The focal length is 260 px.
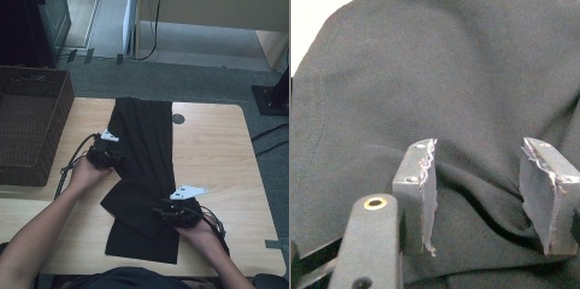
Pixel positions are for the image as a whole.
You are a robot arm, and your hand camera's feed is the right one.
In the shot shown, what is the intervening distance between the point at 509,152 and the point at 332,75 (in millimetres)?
135

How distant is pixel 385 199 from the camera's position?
0.237 ft

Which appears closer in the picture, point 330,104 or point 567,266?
point 567,266

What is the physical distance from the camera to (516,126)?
0.516 feet

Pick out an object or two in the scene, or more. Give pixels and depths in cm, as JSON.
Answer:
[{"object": "trousers", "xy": [473, 77], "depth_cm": 17.5}]

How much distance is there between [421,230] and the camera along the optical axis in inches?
3.02

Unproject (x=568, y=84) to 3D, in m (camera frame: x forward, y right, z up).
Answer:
(0.160, 0.085, 0.038)

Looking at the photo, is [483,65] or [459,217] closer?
[459,217]

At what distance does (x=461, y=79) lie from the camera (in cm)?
17.6

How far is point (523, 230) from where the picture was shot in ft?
0.361

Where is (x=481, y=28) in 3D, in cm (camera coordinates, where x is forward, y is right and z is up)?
(18.3, 3.3, 8.2)

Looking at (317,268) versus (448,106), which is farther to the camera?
(448,106)

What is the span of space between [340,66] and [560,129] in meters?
0.156

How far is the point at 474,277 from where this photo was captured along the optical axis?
107mm

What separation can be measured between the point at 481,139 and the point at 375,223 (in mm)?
103

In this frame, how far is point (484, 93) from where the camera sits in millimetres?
170

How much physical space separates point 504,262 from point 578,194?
5.1 centimetres

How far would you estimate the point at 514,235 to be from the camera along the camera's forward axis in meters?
0.108
